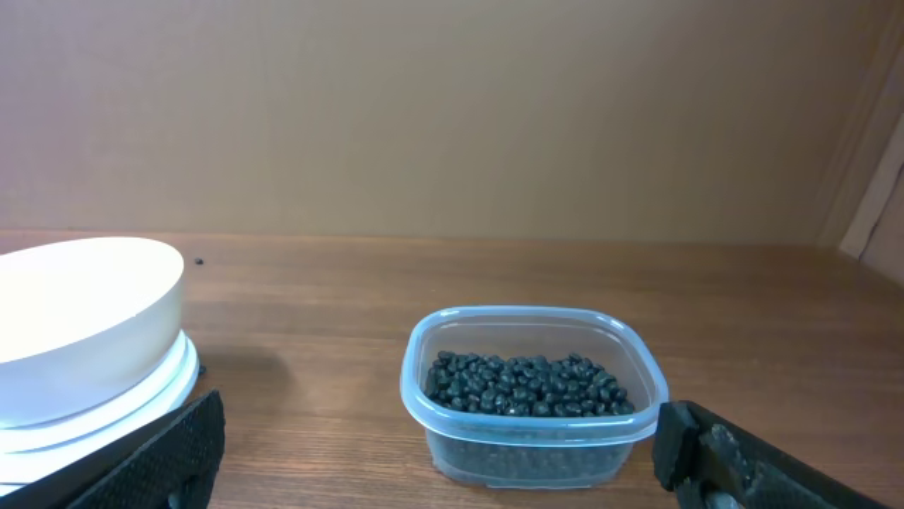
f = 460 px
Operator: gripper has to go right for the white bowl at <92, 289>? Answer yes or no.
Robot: No.
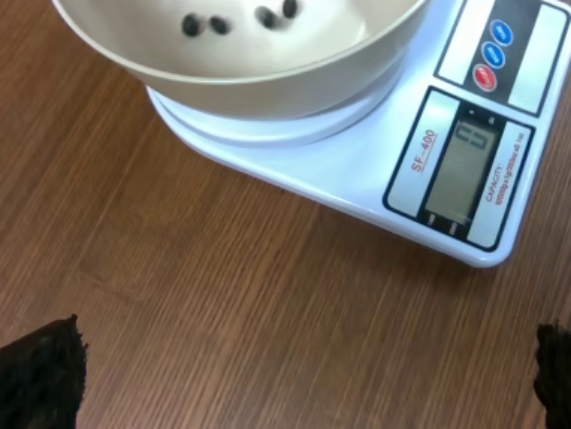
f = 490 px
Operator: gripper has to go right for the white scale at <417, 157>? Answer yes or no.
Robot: Yes.
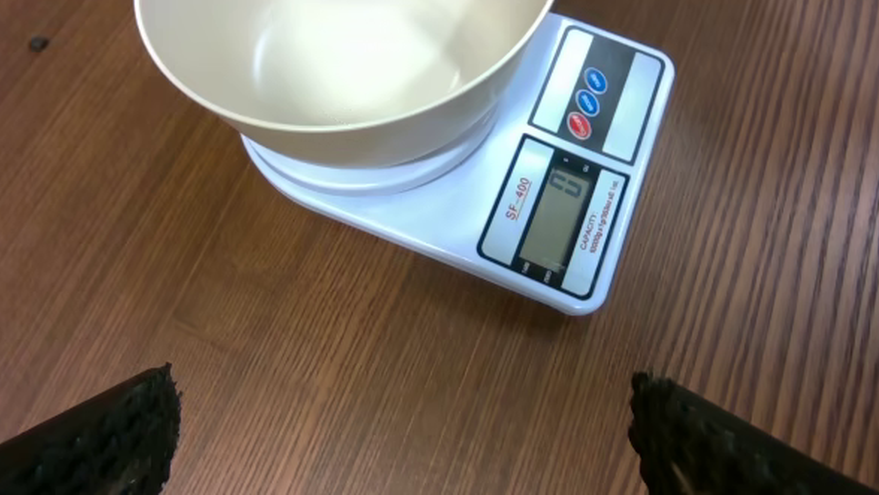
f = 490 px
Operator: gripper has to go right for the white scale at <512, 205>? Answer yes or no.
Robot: Yes.
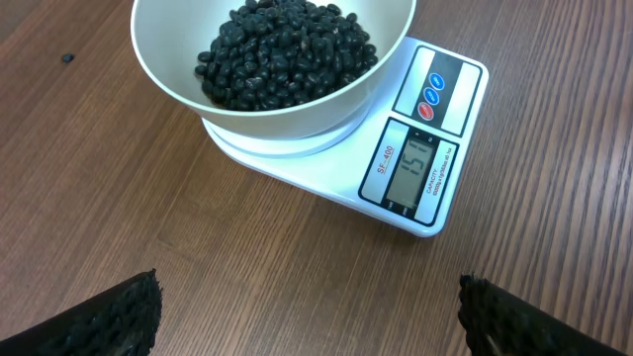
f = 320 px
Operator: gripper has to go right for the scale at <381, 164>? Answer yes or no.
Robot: Yes.
